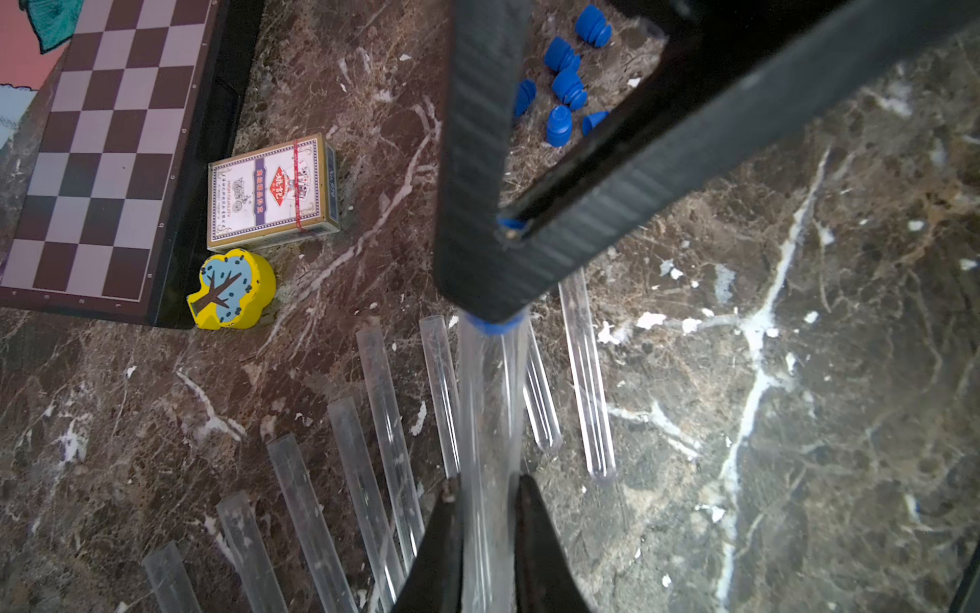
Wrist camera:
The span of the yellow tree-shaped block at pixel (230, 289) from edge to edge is 5.0cm.
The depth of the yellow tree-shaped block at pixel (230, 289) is 22.6cm.
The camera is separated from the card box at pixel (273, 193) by 22.7cm.
